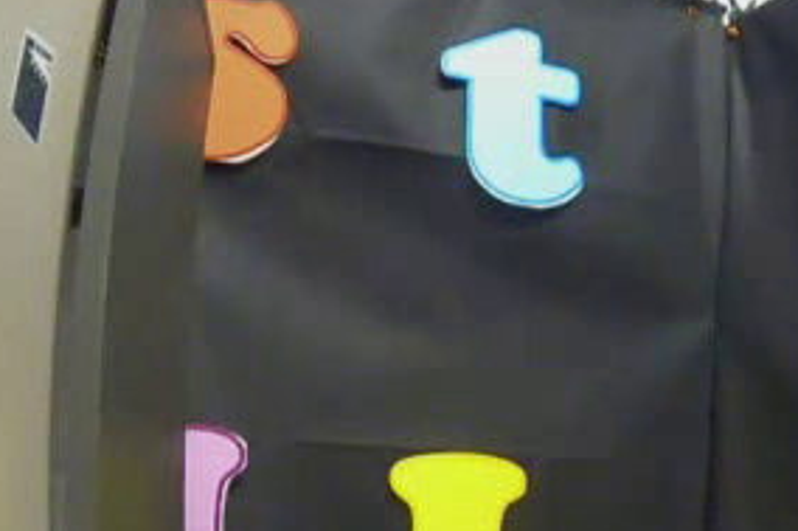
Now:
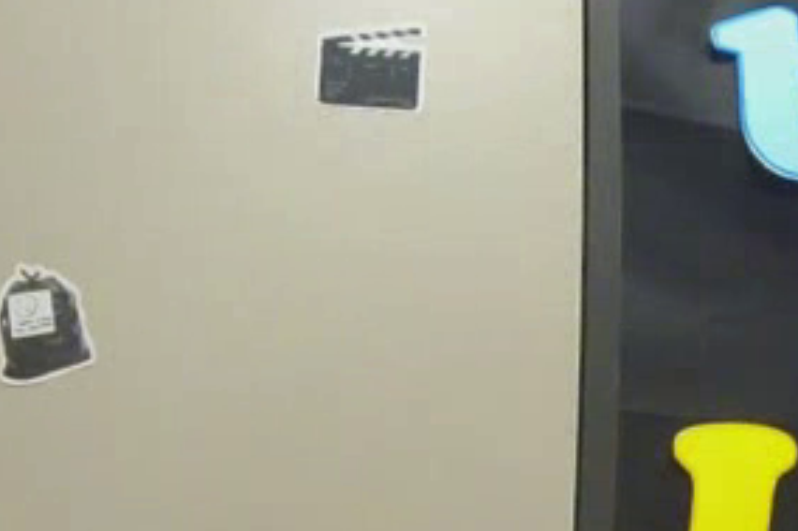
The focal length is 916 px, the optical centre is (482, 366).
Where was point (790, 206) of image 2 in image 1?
[520, 233]
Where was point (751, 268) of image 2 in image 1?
[474, 297]
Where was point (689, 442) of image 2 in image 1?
[407, 473]
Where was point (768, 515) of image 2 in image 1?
out of view
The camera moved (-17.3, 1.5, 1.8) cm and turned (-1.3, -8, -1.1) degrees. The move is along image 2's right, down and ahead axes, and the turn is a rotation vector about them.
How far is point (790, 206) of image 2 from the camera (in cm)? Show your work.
In image 1: (520, 233)
Lens distortion: too large to triangulate
Depth by eye ≈ 104.8 cm
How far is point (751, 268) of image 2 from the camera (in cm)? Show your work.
In image 1: (474, 297)
Lens distortion: too large to triangulate
Depth by eye ≈ 102.9 cm
